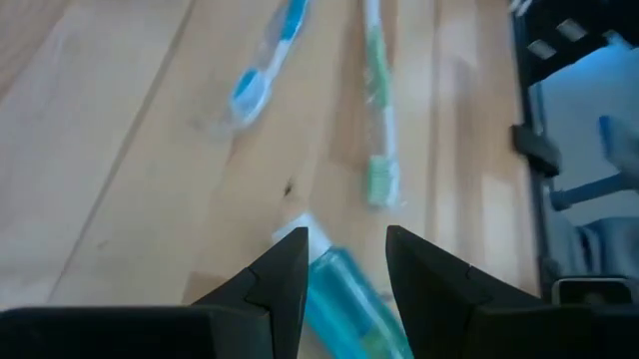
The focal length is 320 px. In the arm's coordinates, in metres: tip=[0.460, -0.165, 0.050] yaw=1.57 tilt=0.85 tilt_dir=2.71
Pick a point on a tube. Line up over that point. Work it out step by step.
Tube: at (349, 309)
Spot straight below the gripper: (292, 262)
Error right in the picture ≈ 0.023 m
Error up in the picture ≈ -0.022 m
Picture right, in the arm's axes = (cos(yaw), sin(yaw)) = (cos(1.57), sin(1.57)) = (0.001, 1.000)
Picture up, in the arm's axes = (-sin(yaw), cos(yaw)) = (-1.000, 0.001)
Move = error right × picture right + error up × picture up = 0.023 × (0.001, 1.000) + (-0.022) × (-1.000, 0.001) = (0.022, 0.023) m
New position = tip + move = (0.460, -0.165) + (0.022, 0.023) = (0.482, -0.142) m
Length of the move = √(0.022² + 0.023²) = 0.032 m
Already lined up (within 0.02 m)? 0.032 ≥ 0.02, so no
